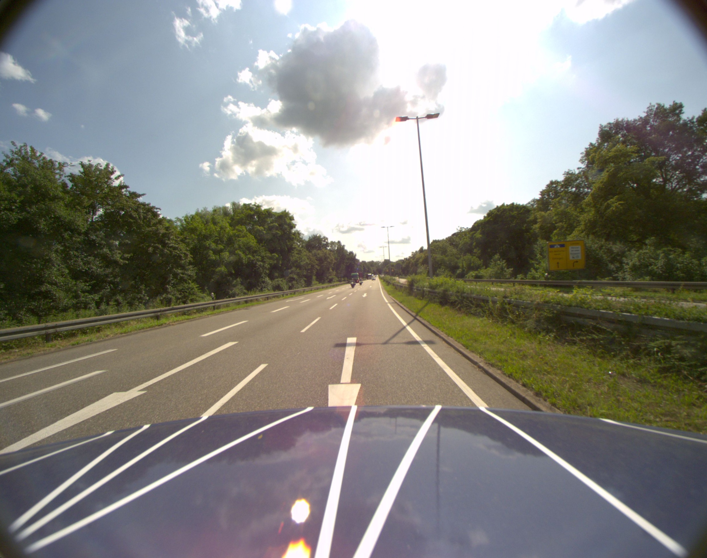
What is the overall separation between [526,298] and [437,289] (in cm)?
621

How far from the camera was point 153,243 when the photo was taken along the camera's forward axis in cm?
1518

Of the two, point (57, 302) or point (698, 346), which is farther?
point (57, 302)

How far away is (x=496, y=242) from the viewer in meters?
55.8

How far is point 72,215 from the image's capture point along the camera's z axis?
10412 mm

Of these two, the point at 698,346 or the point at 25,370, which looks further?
the point at 25,370

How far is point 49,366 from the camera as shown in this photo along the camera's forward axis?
6.08 m

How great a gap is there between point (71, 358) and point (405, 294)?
57.6 ft

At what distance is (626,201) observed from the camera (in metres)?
20.2

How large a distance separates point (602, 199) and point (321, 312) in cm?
2762

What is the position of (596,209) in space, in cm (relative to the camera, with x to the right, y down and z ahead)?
(2236, -674, 2300)

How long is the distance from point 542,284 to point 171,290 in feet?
89.5

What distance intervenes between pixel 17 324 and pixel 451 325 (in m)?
15.4

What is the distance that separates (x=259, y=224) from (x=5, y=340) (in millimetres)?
31819

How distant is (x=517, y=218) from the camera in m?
53.1

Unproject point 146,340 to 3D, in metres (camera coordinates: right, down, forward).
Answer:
(-7.24, 2.05, 8.62)

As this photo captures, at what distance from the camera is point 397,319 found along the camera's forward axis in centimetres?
995

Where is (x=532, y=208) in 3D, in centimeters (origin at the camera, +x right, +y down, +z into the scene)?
(3774, -1551, 5270)

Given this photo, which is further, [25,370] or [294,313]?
[294,313]

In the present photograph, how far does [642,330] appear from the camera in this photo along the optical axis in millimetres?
3425

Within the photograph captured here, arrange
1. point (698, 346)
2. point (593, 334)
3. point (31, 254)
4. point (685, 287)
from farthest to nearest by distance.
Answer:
point (685, 287) > point (31, 254) > point (593, 334) > point (698, 346)

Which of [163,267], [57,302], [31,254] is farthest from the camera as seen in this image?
[163,267]

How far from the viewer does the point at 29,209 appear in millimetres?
9347
